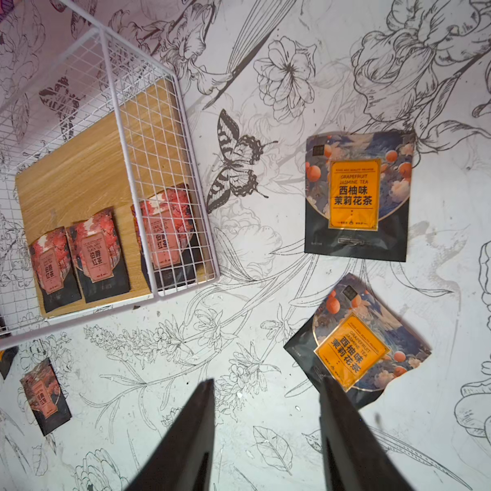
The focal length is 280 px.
One statement says the reddish-pink label near (97, 266) is right of the image centre; another says it is left. Which should be accepted, the second or the first?

The second.

Going by the picture, should the reddish-pink label near (97, 266) be shifted left or right to make it less off-centre?

Right.

